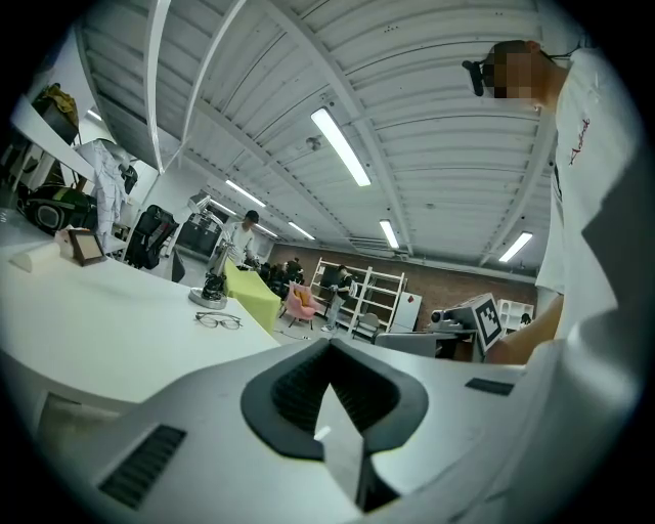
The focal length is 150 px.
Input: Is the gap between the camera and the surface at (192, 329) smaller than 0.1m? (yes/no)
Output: No
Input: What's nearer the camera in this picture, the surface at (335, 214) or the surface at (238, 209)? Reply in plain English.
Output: That's the surface at (335, 214).
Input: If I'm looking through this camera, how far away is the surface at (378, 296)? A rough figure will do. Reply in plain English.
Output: Around 4.5m.
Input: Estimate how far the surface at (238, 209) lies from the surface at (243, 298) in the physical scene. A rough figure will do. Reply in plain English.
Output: Roughly 4.9m in a straight line.
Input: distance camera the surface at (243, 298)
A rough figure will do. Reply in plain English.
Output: Approximately 1.3m.
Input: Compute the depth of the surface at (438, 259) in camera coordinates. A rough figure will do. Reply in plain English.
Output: That's 3.9m.
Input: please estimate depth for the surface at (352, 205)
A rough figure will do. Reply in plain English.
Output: 3.4m from the camera.
